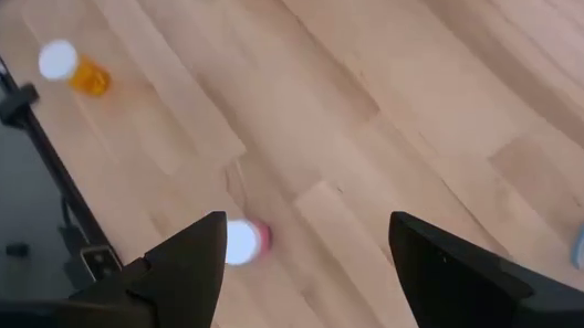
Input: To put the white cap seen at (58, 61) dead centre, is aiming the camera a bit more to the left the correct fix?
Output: yes
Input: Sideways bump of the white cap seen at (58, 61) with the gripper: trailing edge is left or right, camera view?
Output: right
